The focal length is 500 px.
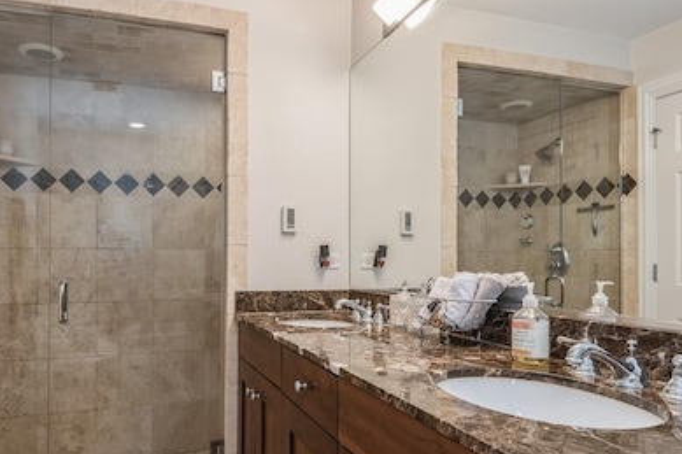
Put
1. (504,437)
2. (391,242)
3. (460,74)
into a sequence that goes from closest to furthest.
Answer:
(504,437) < (460,74) < (391,242)

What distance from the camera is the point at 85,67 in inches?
94.0

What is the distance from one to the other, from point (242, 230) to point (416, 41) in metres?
1.04

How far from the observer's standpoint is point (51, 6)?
79.2 inches

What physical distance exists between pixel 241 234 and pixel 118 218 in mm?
779

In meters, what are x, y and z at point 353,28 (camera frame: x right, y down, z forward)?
(0.04, -0.94, 2.52)

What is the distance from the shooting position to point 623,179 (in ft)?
4.04

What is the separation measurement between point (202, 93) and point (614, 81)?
1.74 meters

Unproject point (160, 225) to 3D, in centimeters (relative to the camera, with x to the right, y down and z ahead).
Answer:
(-94, -1, 253)

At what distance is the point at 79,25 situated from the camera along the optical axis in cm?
216

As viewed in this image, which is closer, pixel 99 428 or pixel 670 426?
pixel 670 426

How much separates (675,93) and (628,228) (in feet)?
0.96

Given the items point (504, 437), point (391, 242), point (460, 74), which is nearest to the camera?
point (504, 437)

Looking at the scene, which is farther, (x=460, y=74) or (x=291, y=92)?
(x=291, y=92)

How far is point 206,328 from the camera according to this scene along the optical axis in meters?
2.38

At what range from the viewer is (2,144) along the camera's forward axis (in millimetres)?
2323

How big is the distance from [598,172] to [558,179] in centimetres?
14

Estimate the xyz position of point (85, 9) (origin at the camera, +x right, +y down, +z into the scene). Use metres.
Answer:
(-1.06, -0.89, 2.05)

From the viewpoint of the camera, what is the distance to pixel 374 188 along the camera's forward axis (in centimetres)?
228

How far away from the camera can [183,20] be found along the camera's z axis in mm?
2204

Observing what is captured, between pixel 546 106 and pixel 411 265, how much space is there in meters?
0.80

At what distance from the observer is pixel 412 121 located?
82.0 inches

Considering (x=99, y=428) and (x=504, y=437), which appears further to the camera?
(x=99, y=428)
